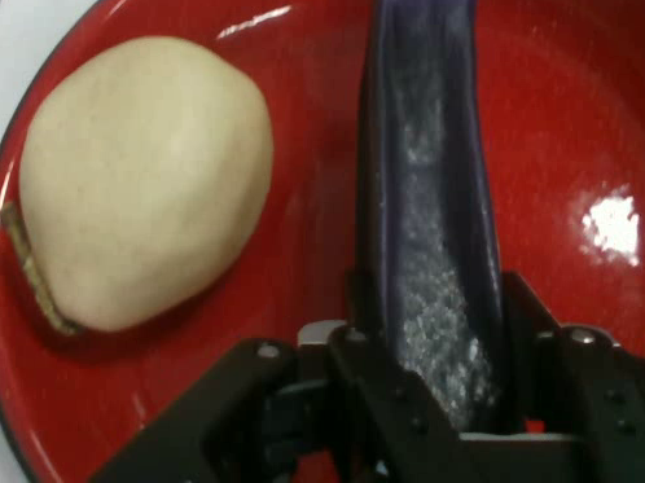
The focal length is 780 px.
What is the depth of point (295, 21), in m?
0.291
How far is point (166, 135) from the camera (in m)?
0.215
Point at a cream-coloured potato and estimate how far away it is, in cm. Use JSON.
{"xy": [145, 200], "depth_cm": 21.1}
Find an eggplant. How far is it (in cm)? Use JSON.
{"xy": [430, 187], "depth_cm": 18.6}
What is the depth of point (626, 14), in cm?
25.5
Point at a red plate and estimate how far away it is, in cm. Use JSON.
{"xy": [614, 82], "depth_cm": 26.2}
